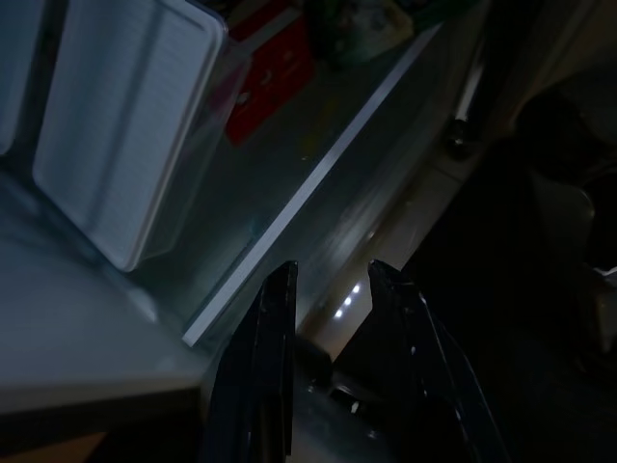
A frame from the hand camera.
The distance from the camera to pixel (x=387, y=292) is 3.5 inches.
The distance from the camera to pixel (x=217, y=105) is 11.2 inches.
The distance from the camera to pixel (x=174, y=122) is 10.6 inches.
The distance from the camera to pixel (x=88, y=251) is 13.1 inches.
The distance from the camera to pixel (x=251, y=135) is 14.9 inches.
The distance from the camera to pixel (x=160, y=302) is 14.4 inches.
